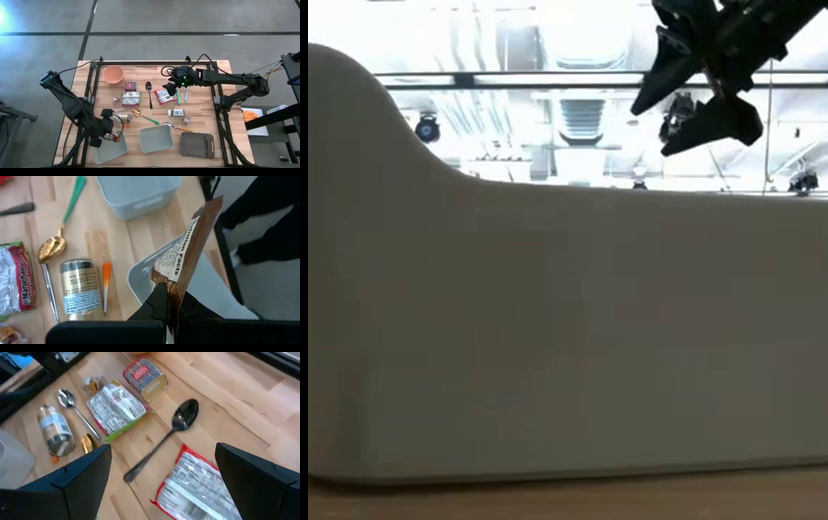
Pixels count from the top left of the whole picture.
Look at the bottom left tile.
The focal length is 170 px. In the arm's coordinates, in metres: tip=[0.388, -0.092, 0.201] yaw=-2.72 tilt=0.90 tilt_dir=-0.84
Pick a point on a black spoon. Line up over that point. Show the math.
Black spoon: pixel (164, 437)
Spot straight below the gripper: (201, 488)
Offset right in the picture ≈ -0.060 m
Offset up in the picture ≈ 0.099 m
Picture right, in the arm's axes = (cos(yaw), sin(yaw)) = (cos(-2.72), sin(-2.72)) = (-0.912, -0.409)
Picture up, in the arm's axes = (-sin(yaw), cos(yaw)) = (0.409, -0.912)
Move = offset right · picture right + offset up · picture up = -0.060 · (-0.912, -0.409) + 0.099 · (0.409, -0.912) = (0.095, -0.066) m
Target = tip + move = (0.388, -0.092) + (0.095, -0.066) = (0.483, -0.158) m
Length of the move = √(0.095² + (-0.066)²) = 0.116 m
Lined up already (within 0.02 m)? 0.116 ≥ 0.02, so no
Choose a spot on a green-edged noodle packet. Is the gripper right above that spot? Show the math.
Green-edged noodle packet: pixel (115, 409)
Spot straight below the gripper: (201, 488)
Offset right in the picture ≈ -0.155 m
Offset up in the picture ≈ 0.164 m
Picture right, in the arm's axes = (cos(yaw), sin(yaw)) = (cos(-2.72), sin(-2.72)) = (-0.912, -0.409)
Picture up, in the arm's axes = (-sin(yaw), cos(yaw)) = (0.409, -0.912)
Move = offset right · picture right + offset up · picture up = -0.155 · (-0.912, -0.409) + 0.164 · (0.409, -0.912) = (0.208, -0.086) m
Target = tip + move = (0.388, -0.092) + (0.208, -0.086) = (0.596, -0.178) m
Length of the move = √(0.208² + (-0.086)²) = 0.225 m
Lined up (within 0.02 m)? 0.225 ≥ 0.02, so no
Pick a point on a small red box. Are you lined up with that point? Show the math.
Small red box: pixel (143, 378)
Spot straight below the gripper: (201, 488)
Offset right in the picture ≈ -0.086 m
Offset up in the picture ≈ 0.219 m
Picture right, in the arm's axes = (cos(yaw), sin(yaw)) = (cos(-2.72), sin(-2.72)) = (-0.912, -0.409)
Picture up, in the arm's axes = (-sin(yaw), cos(yaw)) = (0.409, -0.912)
Move = offset right · picture right + offset up · picture up = -0.086 · (-0.912, -0.409) + 0.219 · (0.409, -0.912) = (0.168, -0.165) m
Target = tip + move = (0.388, -0.092) + (0.168, -0.165) = (0.556, -0.257) m
Length of the move = √(0.168² + (-0.165)²) = 0.235 m
Lined up (within 0.02 m)? 0.235 ≥ 0.02, so no
